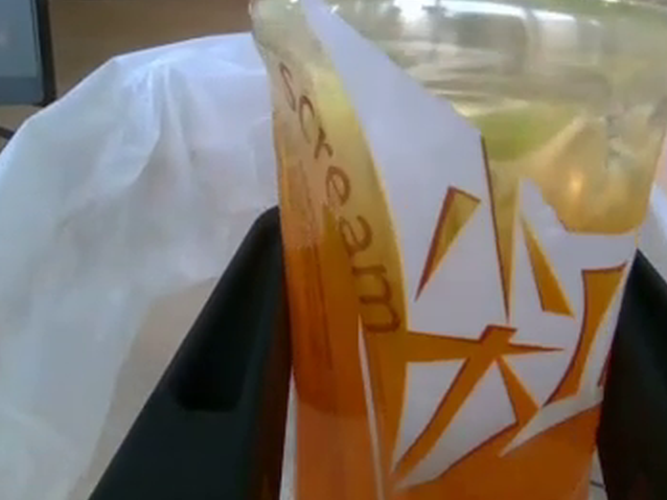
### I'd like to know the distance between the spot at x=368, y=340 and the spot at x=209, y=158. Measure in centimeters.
Roughly 18.7 cm

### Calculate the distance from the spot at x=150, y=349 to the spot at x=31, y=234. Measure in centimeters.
Roughly 8.2 cm

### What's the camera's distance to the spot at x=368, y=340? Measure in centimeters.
Roughly 8.4 cm

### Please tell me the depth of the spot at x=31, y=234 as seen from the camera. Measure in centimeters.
Roughly 19.7 cm

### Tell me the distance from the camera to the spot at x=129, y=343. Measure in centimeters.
Roughly 24.9 cm

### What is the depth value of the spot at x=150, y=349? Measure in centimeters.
Roughly 26.4 cm

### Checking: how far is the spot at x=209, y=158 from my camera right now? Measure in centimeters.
Roughly 25.6 cm

